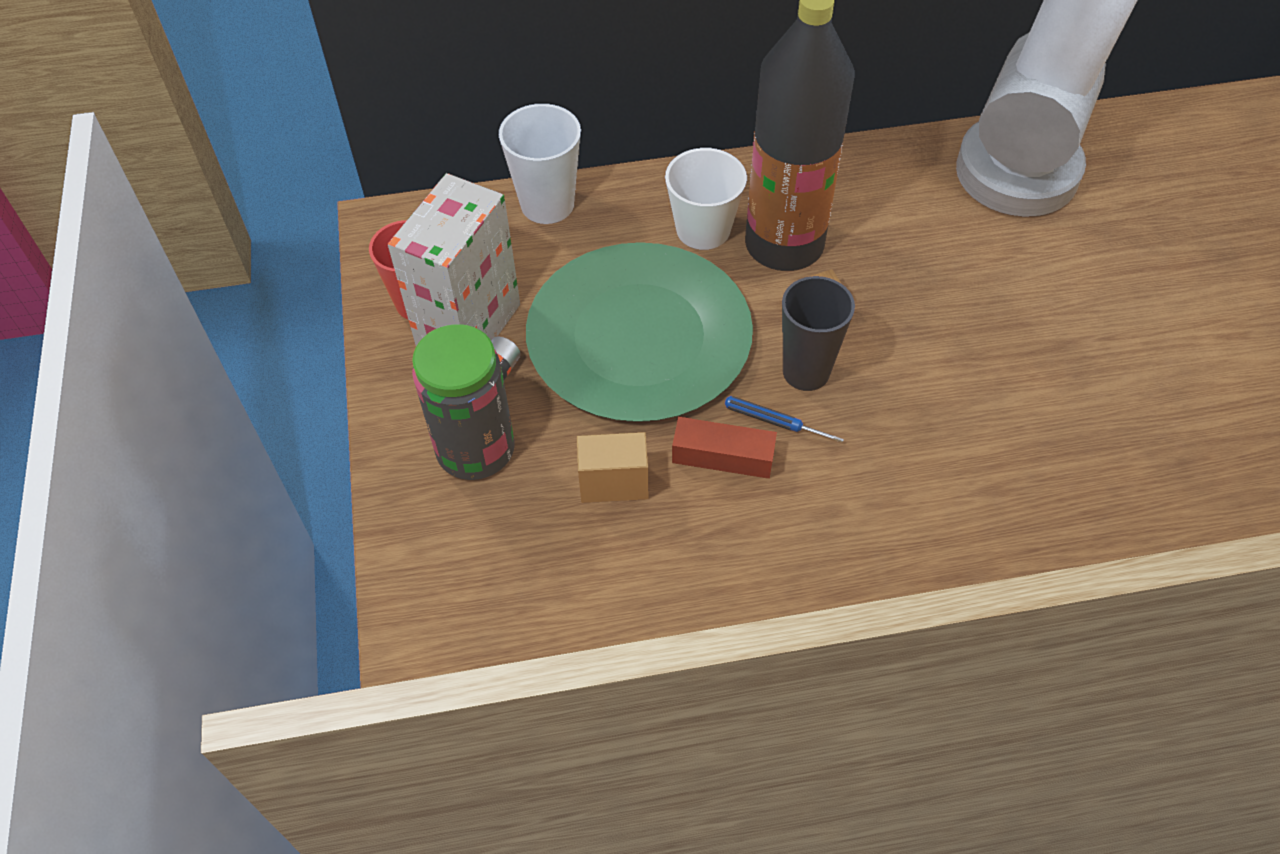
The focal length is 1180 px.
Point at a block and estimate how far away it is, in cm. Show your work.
Pixel: (723, 447)
Opposite edges: (674, 439), (772, 455)
Span in pixels = sqrt((772 - 674)**2 + (455 - 439)**2) = 99 px
Physical span ~ 9.3 cm
Distance = focal length * physical span / span in pixels = 1180 * 9.3 / 99 = 110.8 cm
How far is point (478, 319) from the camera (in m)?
1.172
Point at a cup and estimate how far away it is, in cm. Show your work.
Pixel: (809, 345)
Opposite edges: (818, 276), (818, 388)
Span in pixels = 388 - 276 = 112 px
Physical span ~ 11.3 cm
Distance = focal length * physical span / span in pixels = 1180 * 11.3 / 112 = 119.1 cm
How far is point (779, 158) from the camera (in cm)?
114.8
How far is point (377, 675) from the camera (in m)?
1.025
